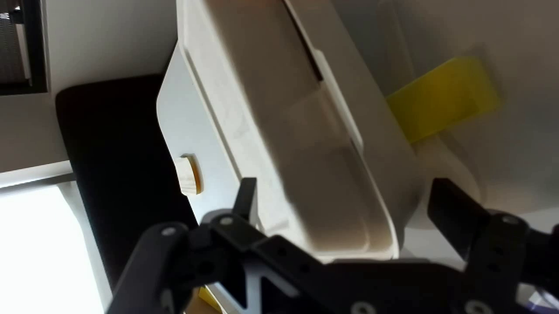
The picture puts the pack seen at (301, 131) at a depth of 15.6 cm.
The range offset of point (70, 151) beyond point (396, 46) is 81.8 cm.
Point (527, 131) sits 16.6 cm from the camera.
